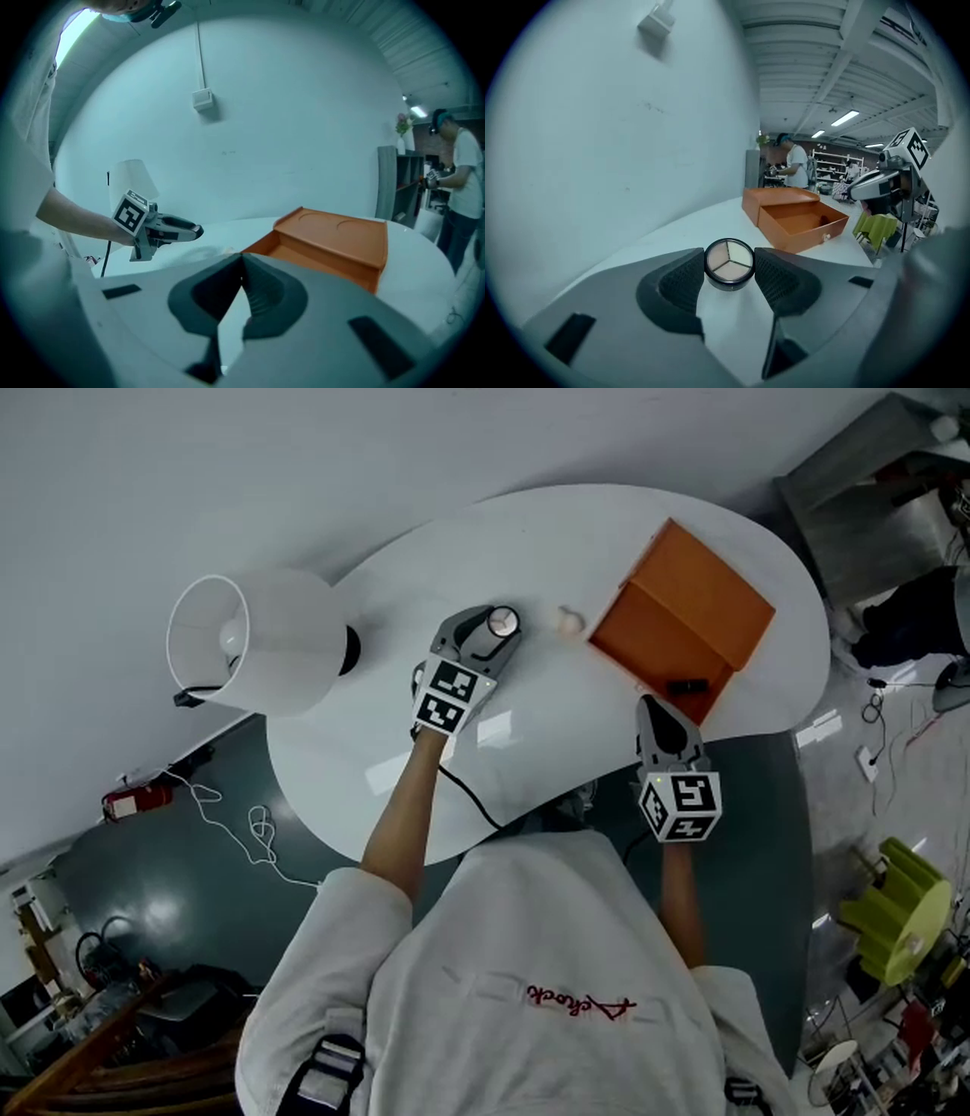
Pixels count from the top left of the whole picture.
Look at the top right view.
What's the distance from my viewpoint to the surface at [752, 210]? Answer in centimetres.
About 34.0 cm
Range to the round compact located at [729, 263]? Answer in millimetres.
About 95 mm
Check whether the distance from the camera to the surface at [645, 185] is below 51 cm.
Yes
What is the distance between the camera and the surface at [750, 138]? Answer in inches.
About 47.1 in
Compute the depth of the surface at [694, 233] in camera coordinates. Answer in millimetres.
About 273 mm
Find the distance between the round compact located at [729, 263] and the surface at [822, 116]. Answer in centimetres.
About 421.5 cm
